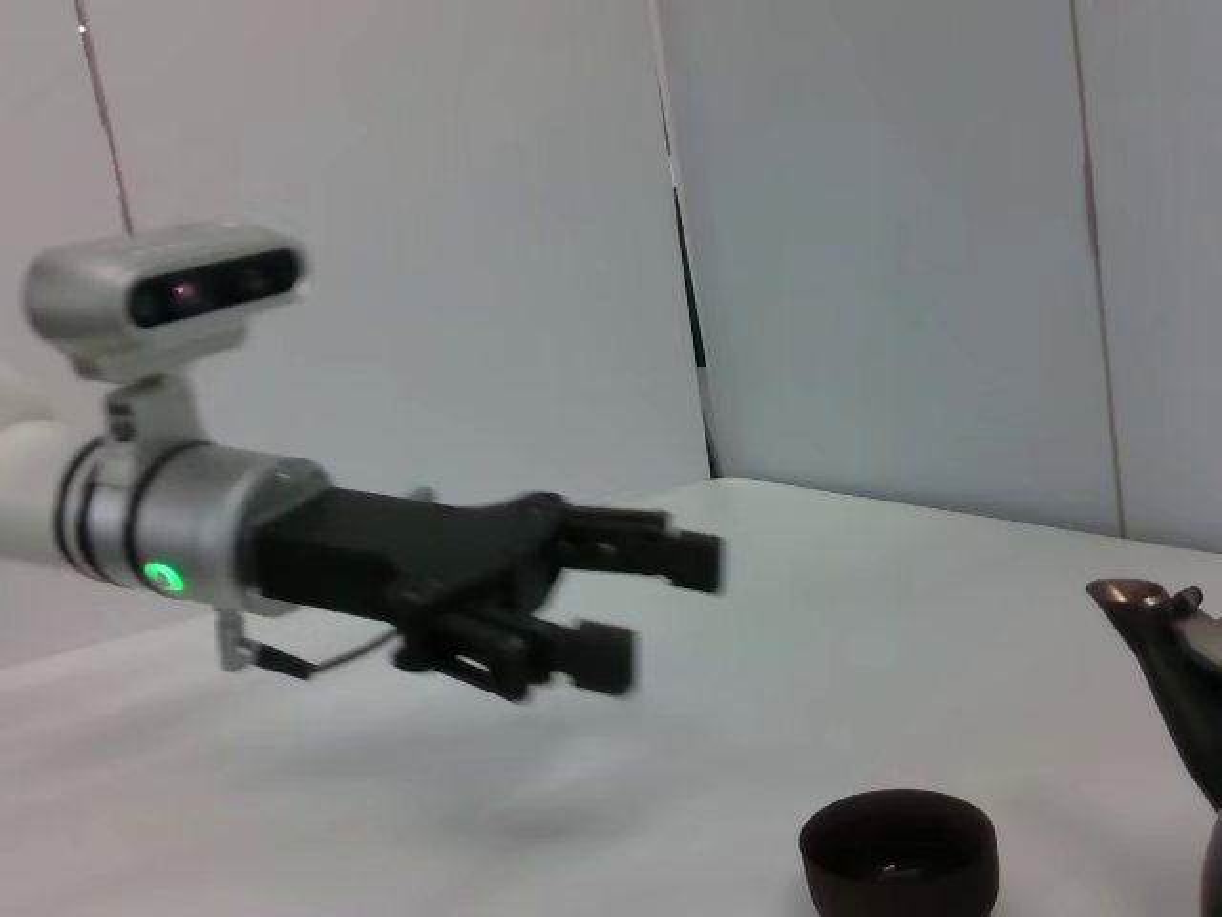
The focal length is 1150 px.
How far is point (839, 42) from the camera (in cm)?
75.6
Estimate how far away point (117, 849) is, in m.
0.464
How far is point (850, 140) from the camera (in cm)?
77.2
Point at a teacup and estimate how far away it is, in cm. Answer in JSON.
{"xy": [898, 854], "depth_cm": 33.3}
